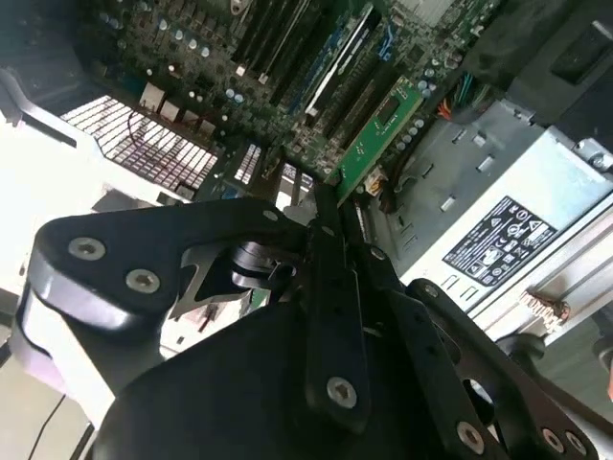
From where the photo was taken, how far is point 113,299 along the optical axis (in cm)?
6.8

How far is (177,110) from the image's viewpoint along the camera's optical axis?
349mm

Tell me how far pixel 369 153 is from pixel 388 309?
76 mm

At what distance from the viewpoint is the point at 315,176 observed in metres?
0.409

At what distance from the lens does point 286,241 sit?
11.8cm

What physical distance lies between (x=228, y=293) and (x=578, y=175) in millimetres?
243

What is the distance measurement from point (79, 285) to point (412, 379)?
67 mm

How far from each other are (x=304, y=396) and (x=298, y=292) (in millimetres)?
35

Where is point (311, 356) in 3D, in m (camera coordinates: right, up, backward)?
(0.001, -0.024, -0.070)

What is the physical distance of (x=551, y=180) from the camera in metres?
0.243

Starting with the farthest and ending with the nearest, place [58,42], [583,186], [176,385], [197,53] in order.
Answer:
1. [197,53]
2. [58,42]
3. [583,186]
4. [176,385]

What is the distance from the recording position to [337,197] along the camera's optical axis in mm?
157

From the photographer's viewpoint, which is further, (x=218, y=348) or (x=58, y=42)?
(x=58, y=42)

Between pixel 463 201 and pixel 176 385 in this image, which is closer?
pixel 176 385

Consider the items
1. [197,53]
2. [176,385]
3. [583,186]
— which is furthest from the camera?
[197,53]

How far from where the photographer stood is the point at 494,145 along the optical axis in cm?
26.9

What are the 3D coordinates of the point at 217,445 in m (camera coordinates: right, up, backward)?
(-0.013, -0.033, -0.056)

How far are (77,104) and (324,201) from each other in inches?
10.16

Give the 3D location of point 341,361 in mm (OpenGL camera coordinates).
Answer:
(7, -25, -72)

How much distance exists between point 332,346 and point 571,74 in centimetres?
24.1

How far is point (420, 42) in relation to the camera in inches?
13.24

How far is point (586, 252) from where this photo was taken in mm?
455

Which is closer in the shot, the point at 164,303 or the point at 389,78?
the point at 164,303
